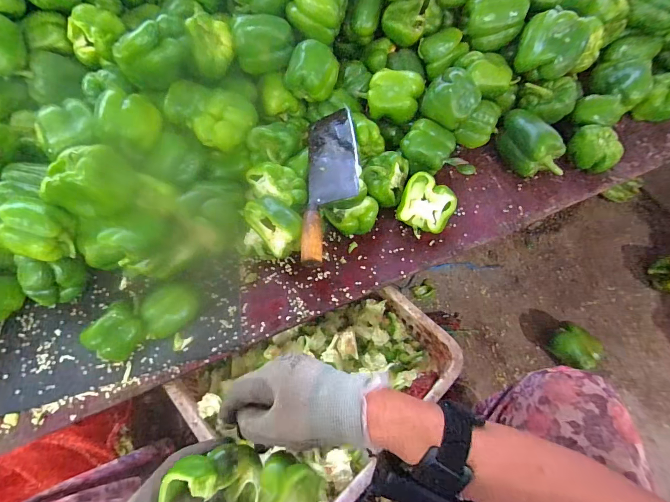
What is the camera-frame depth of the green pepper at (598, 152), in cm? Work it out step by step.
Edge pixels: (567, 148), (624, 148)
True span across the line of sight ≈ 10.4 cm
Span in pixels = 624 − 567 = 57 px
Focal length ≈ 350 px
Depth = focal length × true span ÷ span in pixels = 350 × 10.4 ÷ 57 = 63.9 cm
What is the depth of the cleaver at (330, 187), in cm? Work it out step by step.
Edge pixels: (331, 113), (319, 263)
True span across the line of sight ≈ 23.9 cm
Span in pixels = √((331 − 319)² + (263 − 113)²) = 150 px
Depth = focal length × true span ÷ span in pixels = 350 × 23.9 ÷ 150 = 55.8 cm
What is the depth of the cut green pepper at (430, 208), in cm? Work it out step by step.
Edge pixels: (448, 187), (414, 234)
True span across the line of sight ≈ 9.8 cm
Span in pixels = √((448 − 414)² + (234 − 187)²) = 58 px
Depth = focal length × true span ÷ span in pixels = 350 × 9.8 ÷ 58 = 59.1 cm
